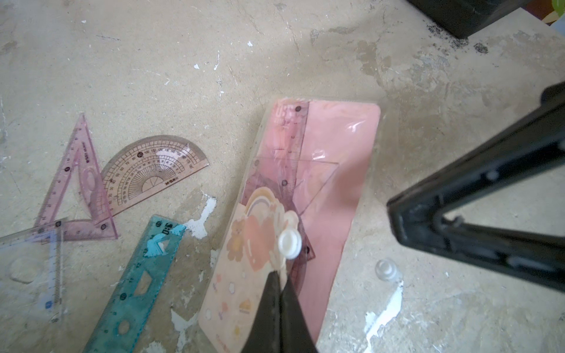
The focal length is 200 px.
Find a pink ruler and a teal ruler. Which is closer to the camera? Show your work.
Pink ruler: pixel (79, 156), depth ≈ 18.0 cm
Teal ruler: pixel (122, 321), depth ≈ 13.6 cm
Depths: 13.6 < 18.0
Answer: teal ruler
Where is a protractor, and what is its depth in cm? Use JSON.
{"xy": [159, 159], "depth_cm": 18.2}
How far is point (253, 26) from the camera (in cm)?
26.1
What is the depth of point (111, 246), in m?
0.153
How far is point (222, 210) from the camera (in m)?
0.168
